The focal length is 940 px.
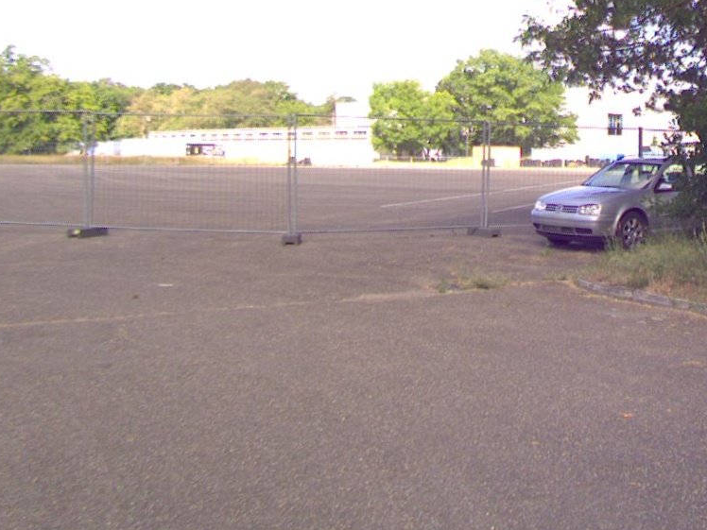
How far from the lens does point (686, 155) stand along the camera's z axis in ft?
38.5

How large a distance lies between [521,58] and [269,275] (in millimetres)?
4141

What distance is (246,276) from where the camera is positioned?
37.7 ft

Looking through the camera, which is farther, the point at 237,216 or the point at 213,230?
the point at 237,216

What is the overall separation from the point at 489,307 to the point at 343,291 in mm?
1899

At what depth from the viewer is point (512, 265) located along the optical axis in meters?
12.4

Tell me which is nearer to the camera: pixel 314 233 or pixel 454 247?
pixel 454 247

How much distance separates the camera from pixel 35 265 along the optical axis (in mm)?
12538

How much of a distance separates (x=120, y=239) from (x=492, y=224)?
23.3 feet

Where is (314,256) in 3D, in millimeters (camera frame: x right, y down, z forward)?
(-493, -124, 13303)

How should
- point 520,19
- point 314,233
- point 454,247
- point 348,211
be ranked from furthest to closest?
point 348,211 > point 314,233 > point 454,247 > point 520,19

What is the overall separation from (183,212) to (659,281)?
13.7 meters

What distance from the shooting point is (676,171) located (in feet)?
42.4

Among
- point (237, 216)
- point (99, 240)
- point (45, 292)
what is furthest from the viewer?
point (237, 216)

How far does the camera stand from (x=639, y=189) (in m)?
13.9

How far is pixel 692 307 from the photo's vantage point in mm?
8970

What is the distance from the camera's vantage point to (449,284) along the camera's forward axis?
35.3ft

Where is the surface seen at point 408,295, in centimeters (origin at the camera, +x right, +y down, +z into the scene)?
(61, 31, 1024)

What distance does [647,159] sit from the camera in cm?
1472

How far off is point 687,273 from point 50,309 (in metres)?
6.25

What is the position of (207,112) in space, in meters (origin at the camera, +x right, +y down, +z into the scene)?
(-2.26, -2.34, 15.40)

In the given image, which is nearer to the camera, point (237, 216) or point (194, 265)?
point (194, 265)

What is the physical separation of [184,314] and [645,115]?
1255 centimetres
